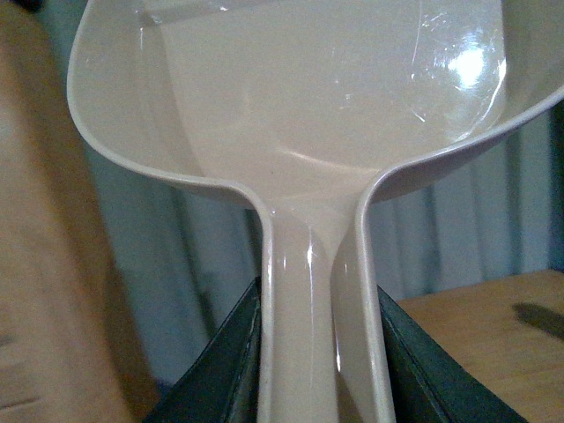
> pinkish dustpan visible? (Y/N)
Y.
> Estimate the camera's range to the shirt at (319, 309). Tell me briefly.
This photo doesn't show any shirt.
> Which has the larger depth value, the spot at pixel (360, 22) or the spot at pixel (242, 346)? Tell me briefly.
Looks like the spot at pixel (360, 22).
